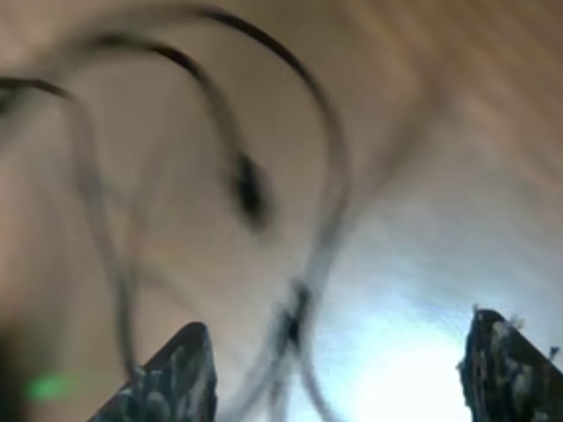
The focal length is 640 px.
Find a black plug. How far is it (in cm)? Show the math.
Pixel: (248, 175)
Endpoints: (242, 153), (257, 228)
Apparent size = √((257 − 242)² + (228 − 153)²) = 76 px
Actual size ≈ 4.6 cm
Distance from the camera = focal length × actual size / apparent size = 640 × 4.6 / 76 = 38.7 cm
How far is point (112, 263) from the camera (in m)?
0.433
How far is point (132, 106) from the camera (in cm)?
44.3
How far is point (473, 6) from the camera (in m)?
0.308
